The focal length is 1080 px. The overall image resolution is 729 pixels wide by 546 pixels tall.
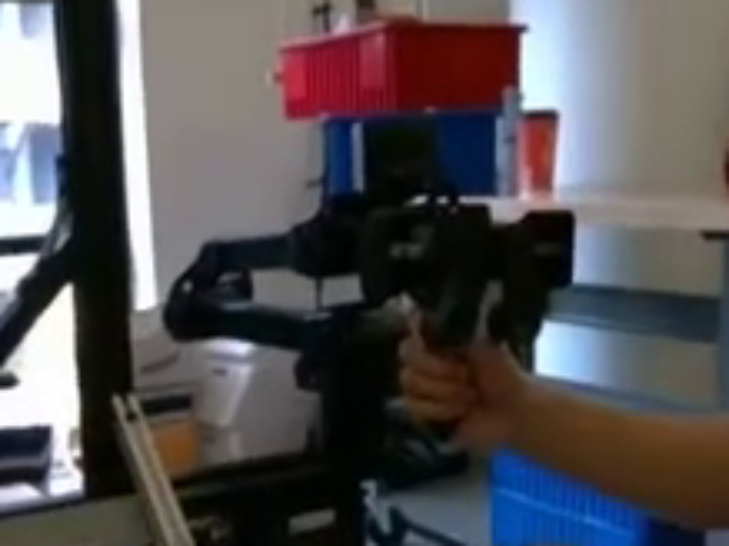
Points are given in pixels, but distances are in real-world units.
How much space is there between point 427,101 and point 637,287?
2.550 ft

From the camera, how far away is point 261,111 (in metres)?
3.288

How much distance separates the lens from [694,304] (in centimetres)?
279.4

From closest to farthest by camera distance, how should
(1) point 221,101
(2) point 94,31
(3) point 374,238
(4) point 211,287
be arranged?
(3) point 374,238, (2) point 94,31, (4) point 211,287, (1) point 221,101

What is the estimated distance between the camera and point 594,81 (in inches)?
122.10

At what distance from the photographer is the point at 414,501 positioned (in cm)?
348.5

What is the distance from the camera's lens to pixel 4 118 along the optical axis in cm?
352.0

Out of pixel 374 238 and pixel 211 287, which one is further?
pixel 211 287

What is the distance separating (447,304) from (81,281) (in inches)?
11.79

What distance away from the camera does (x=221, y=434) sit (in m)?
3.462

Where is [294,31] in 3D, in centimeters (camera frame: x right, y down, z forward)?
(-22.0, -70.5, 329.9)

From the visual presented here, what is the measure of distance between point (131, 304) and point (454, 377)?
274mm

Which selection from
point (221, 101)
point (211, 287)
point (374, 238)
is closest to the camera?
point (374, 238)

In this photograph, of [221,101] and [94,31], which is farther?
[221,101]

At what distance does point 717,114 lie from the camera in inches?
123.89

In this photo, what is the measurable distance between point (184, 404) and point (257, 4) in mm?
1260

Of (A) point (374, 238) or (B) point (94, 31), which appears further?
(B) point (94, 31)

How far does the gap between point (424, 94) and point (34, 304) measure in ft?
6.498

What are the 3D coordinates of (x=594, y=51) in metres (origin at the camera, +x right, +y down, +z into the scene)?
(0.596, -0.580, 3.094)

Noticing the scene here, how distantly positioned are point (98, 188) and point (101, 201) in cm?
1.0

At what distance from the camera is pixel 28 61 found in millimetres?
3553

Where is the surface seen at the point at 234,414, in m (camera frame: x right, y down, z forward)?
(-0.426, 0.458, 3.461)

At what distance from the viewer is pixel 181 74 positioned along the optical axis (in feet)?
10.309
